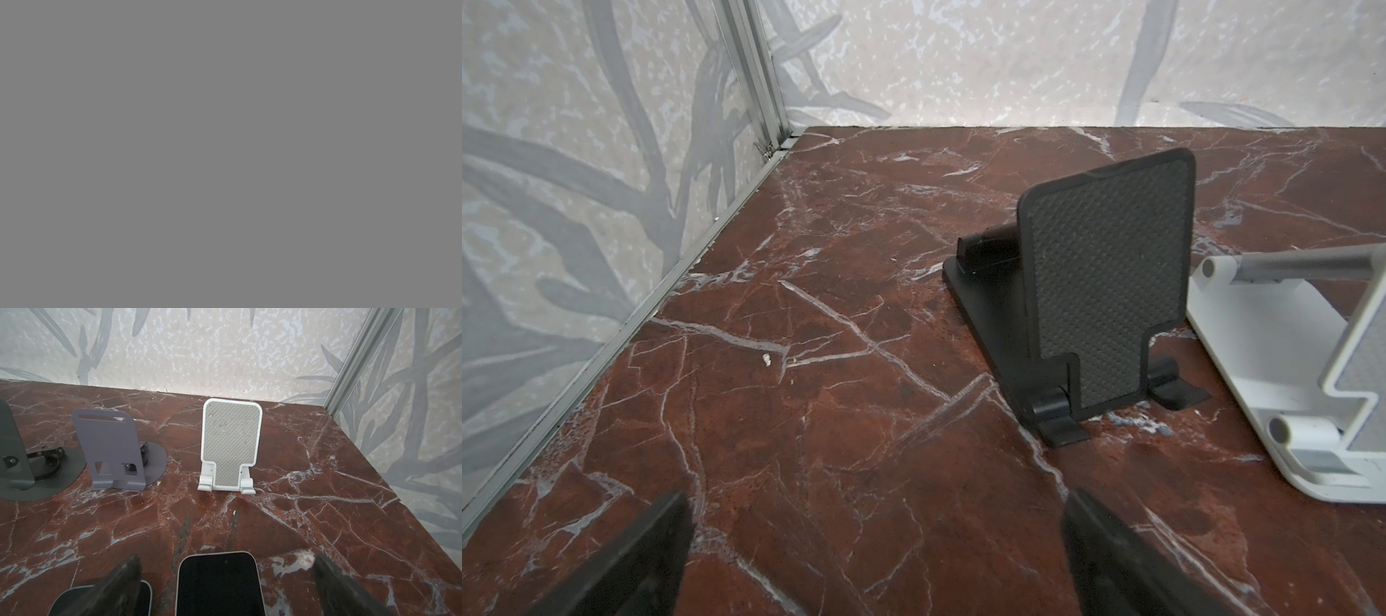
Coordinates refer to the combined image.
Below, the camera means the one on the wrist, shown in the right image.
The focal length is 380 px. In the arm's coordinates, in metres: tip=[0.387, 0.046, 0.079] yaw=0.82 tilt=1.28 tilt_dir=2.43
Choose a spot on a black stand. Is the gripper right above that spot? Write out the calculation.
Black stand: at (1103, 289)
Going straight down, the gripper lands at: (898, 586)
Error right in the picture ≈ 0.087 m
Error up in the picture ≈ 0.073 m
Picture right, in the arm's axes = (cos(yaw), sin(yaw)) = (cos(0.82), sin(0.82)) = (0.682, 0.731)
Picture up, in the arm's axes = (-sin(yaw), cos(yaw)) = (-0.731, 0.682)
Move = error right · picture right + error up · picture up = 0.087 · (0.682, 0.731) + 0.073 · (-0.731, 0.682) = (0.006, 0.113) m
New position = tip + move = (0.387, 0.046) + (0.006, 0.113) = (0.393, 0.159) m
Length of the move = √(0.006² + 0.113²) = 0.113 m
Lined up (within 0.02 m)? 0.113 ≥ 0.02, so no
